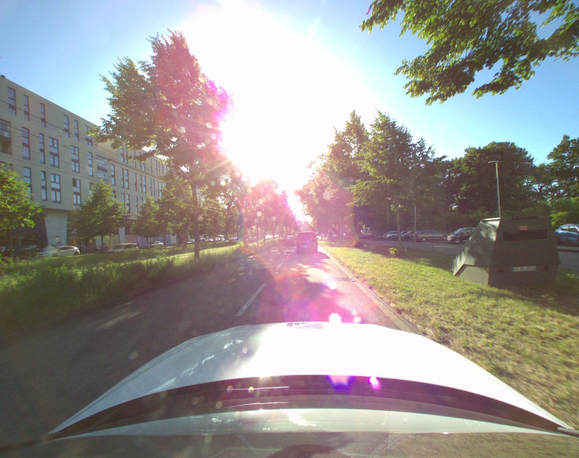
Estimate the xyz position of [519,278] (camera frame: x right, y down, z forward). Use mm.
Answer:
(5500, 1170, 5227)

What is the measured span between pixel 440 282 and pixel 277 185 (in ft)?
61.7

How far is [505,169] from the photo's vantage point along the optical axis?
161 ft

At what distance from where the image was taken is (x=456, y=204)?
70939mm

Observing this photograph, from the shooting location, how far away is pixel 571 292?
14.6ft

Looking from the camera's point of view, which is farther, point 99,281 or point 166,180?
point 166,180

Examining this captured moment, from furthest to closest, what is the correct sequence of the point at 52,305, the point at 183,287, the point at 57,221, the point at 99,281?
the point at 57,221 > the point at 183,287 > the point at 99,281 > the point at 52,305

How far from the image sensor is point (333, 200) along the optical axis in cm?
2881

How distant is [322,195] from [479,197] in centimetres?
4610

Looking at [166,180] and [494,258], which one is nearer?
[494,258]

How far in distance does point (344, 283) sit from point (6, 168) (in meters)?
19.8

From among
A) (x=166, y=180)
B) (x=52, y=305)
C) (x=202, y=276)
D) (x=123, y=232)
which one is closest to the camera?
(x=52, y=305)

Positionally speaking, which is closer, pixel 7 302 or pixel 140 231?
pixel 7 302

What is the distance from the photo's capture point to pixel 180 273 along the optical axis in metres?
8.64

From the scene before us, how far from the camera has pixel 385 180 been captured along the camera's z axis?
10910 mm

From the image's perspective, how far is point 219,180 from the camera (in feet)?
44.9

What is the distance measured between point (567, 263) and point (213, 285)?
12.7 meters

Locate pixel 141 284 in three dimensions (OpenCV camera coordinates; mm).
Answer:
(-4076, 1528, 6678)

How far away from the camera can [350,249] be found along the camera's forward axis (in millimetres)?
19660

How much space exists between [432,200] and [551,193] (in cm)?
4372

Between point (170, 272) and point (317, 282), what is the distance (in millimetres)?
4658

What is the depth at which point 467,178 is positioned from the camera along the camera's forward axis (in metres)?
57.9

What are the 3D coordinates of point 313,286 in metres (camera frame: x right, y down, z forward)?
(0.74, 1.70, 6.93)
